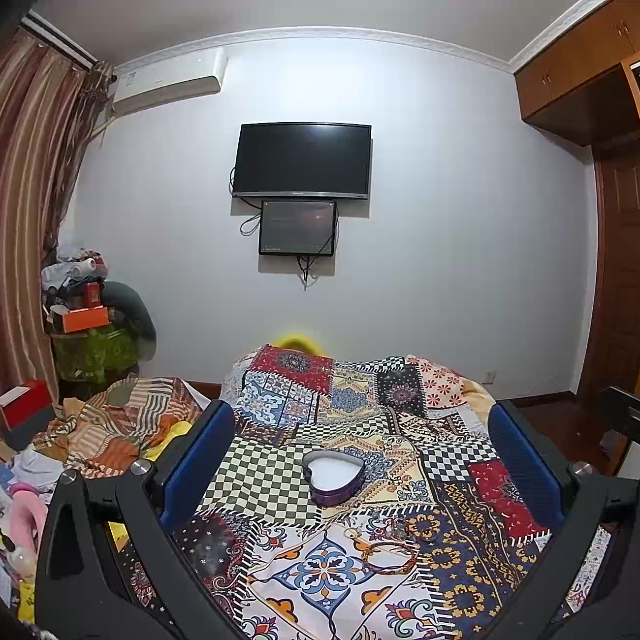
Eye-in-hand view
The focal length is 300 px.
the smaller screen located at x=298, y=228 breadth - 0.413 m
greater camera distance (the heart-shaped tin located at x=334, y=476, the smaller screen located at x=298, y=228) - The smaller screen
